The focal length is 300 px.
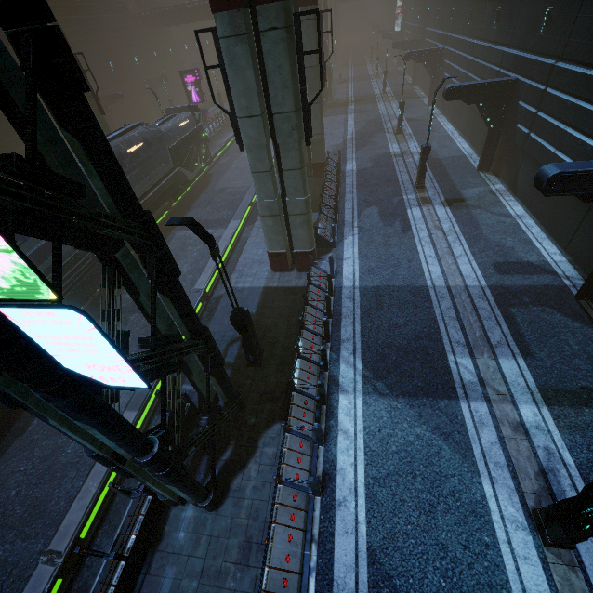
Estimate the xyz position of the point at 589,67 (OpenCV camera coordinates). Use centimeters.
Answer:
(1145, -895, 1162)

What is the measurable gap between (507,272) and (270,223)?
1008 centimetres

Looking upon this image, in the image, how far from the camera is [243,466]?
8.19 m

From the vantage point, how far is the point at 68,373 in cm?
335

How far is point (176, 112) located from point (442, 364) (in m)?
27.0

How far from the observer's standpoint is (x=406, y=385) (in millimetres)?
9313

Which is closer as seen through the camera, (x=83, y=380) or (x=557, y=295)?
(x=83, y=380)

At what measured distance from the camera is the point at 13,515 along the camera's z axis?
9007mm

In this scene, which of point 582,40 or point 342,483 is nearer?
point 342,483

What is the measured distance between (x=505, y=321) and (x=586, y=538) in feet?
21.3

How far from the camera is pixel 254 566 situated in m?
6.65

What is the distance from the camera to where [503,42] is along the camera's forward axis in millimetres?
18016

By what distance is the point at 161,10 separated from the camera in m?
42.5

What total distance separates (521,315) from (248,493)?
10764 mm

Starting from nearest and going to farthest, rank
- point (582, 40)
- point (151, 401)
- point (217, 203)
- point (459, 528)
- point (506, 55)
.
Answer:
point (459, 528) → point (151, 401) → point (582, 40) → point (506, 55) → point (217, 203)

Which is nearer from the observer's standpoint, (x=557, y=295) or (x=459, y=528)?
(x=459, y=528)

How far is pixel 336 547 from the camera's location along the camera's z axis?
6707 millimetres

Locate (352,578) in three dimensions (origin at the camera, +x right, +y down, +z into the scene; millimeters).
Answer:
(1193, 5987, 6313)

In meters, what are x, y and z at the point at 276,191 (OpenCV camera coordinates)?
(-0.80, -4.23, 11.93)

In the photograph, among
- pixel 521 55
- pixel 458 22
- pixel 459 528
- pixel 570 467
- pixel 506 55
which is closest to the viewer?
pixel 459 528

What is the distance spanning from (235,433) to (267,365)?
2438mm

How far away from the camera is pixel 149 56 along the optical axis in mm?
45748

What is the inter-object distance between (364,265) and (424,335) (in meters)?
4.53
